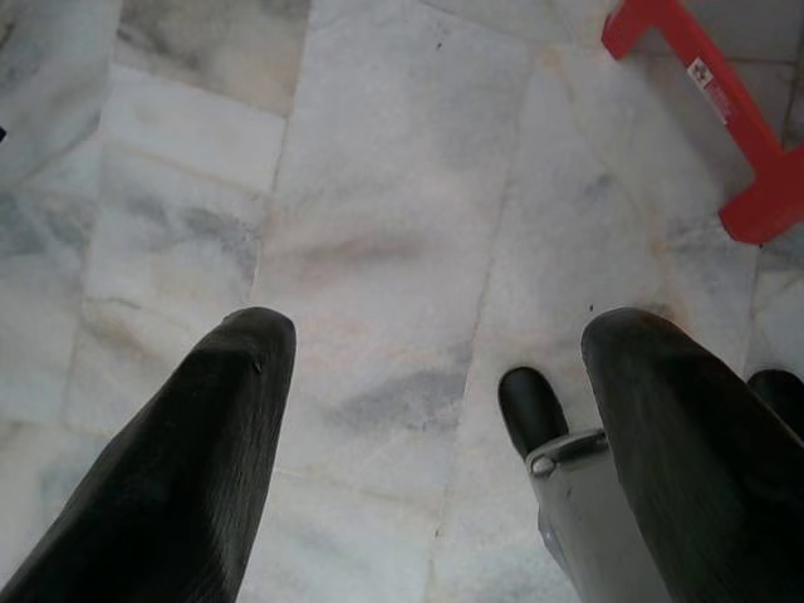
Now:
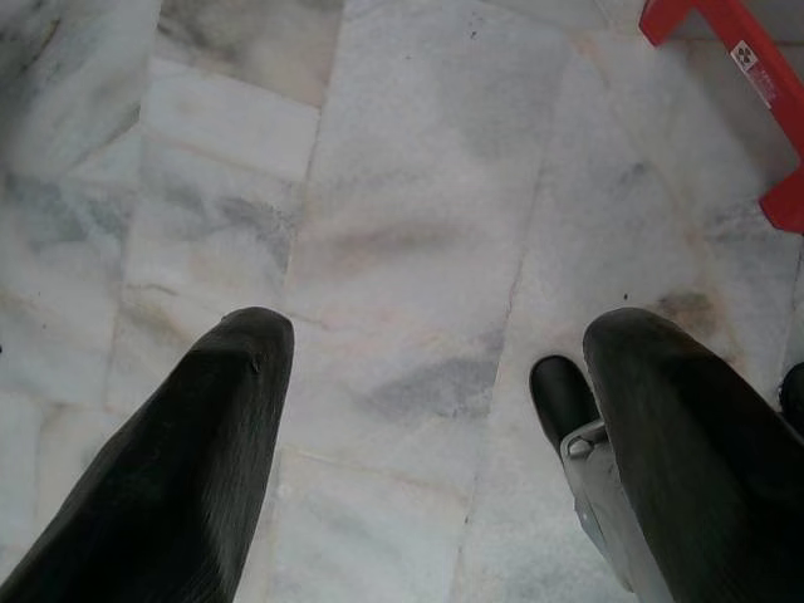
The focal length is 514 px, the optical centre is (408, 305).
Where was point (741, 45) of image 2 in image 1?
[697, 63]
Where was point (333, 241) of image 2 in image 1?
[300, 253]
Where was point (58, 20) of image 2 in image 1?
[12, 24]
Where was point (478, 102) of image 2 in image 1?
[444, 113]
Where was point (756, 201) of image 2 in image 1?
[716, 213]
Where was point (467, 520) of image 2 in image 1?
[438, 533]
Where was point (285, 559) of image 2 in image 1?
[254, 578]
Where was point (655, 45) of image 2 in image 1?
[617, 60]
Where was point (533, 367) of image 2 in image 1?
[501, 379]
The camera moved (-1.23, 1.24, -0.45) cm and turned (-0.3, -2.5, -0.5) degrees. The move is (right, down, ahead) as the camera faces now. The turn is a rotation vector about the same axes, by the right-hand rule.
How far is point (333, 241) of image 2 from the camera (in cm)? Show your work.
Same point in image 1: (300, 253)
Lens distortion: small
Without the rotation = (300, 253) rotated by (0.3, 2.5, 0.5) degrees = (324, 250)
Shift in x = 324 - 333 = -9 px, too small to triangulate
Estimated depth ~ 72.3 cm
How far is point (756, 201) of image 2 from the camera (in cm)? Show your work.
Same point in image 1: (716, 213)
Lens distortion: small
Without the rotation = (716, 213) rotated by (0.3, 2.5, 0.5) degrees = (748, 210)
Shift in y = 210 - 201 = 9 px, too small to triangulate
Estimated depth ~ 61.8 cm
